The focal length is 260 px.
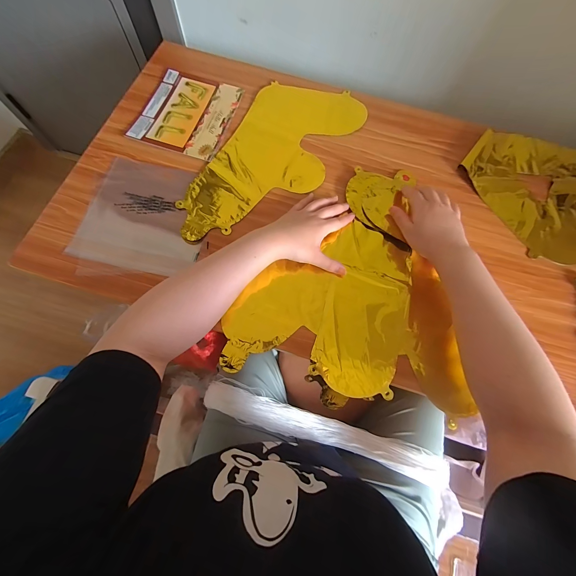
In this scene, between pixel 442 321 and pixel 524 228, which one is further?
pixel 524 228

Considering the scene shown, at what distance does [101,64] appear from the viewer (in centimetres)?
126.4

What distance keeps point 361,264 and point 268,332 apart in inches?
7.33

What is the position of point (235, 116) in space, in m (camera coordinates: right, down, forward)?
(-0.102, -0.335, 0.510)

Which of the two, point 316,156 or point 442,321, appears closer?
point 442,321

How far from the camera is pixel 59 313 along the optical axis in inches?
56.01

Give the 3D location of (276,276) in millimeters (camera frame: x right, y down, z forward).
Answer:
(-20, -19, 435)

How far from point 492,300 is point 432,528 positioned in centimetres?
47.0

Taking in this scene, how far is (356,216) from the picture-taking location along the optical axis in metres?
0.455

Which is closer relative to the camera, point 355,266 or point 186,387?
point 355,266

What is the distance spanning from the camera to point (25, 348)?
1347 mm

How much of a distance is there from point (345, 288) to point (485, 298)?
180 millimetres

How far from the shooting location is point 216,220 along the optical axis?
442 mm

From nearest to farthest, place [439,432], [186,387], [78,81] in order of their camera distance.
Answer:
1. [439,432]
2. [186,387]
3. [78,81]

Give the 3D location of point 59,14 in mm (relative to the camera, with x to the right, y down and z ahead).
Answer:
(-927, -1110, 1061)

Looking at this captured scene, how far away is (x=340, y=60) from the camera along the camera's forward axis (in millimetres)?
672

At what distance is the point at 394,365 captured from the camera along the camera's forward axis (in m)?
0.385

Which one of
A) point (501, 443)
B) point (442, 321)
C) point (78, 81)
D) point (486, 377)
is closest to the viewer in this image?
point (501, 443)

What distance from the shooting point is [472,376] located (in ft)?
1.112

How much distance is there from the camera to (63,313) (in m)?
1.435

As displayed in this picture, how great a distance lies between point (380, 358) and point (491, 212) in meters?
0.345

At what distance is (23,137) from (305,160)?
5.181ft

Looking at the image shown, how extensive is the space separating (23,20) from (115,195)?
1.225 metres
